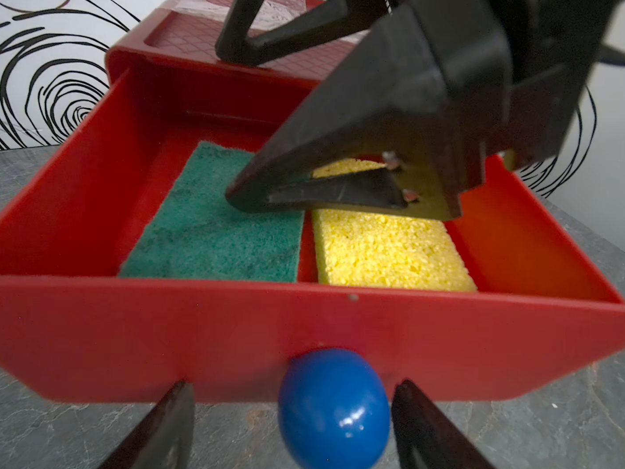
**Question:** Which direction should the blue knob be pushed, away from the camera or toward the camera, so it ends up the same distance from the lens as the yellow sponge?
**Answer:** Away from the camera

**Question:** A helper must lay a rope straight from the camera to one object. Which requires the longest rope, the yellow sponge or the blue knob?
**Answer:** The yellow sponge

